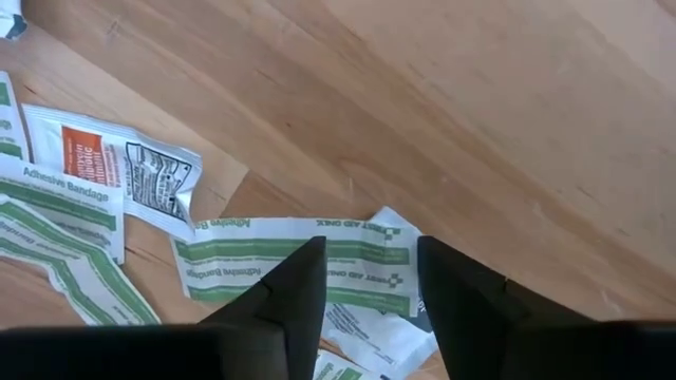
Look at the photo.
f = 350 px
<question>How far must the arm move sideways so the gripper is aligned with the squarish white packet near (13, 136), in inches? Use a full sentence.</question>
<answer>In the left-right direction, the squarish white packet near (13, 136) is displaced from the claw by 4.6 in to the left.</answer>
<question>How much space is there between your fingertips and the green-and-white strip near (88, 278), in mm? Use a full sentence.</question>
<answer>The distance separating the green-and-white strip near (88, 278) from the fingertips is 113 mm.</answer>
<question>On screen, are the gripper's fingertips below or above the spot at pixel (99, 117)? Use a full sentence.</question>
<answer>In the image, the gripper's fingertips are below the spot at pixel (99, 117).</answer>
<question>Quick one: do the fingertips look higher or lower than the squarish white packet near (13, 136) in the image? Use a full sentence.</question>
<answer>In the image, the fingertips appear lower than the squarish white packet near (13, 136).</answer>
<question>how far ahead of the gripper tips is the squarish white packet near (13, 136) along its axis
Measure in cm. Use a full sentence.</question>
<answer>The remaining forward travel before the fingers are even with the squarish white packet near (13, 136) is 1.3 cm.</answer>
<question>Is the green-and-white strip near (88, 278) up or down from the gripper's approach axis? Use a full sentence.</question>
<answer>In the gripper frame, pointing straight at the green-and-white strip near (88, 278) requires the gripper to move down.</answer>
